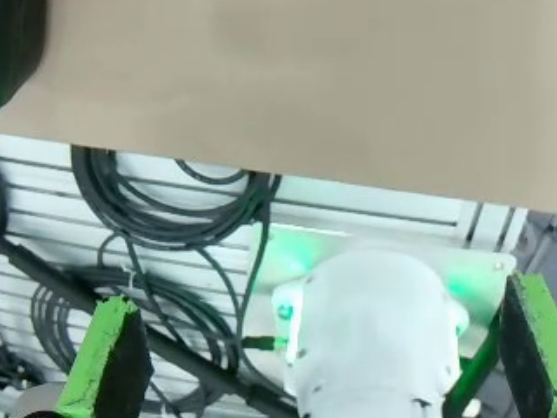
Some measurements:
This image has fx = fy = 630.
So which is further, the spot at pixel (359,291) or the spot at pixel (86,74)?
the spot at pixel (359,291)
How long would a straight line from the spot at pixel (308,289) to the spot at pixel (221,263) be?
9 centimetres
If you measured from the camera, would the spot at pixel (44,21) or the spot at pixel (56,183) be closer?
the spot at pixel (44,21)
Need depth of the spot at pixel (221,263) from the camera.
59 centimetres
The spot at pixel (308,289) is how far from the camera?
55 centimetres
Any idea how far the spot at pixel (319,415) is from the spot at pixel (44,21)?
33 centimetres
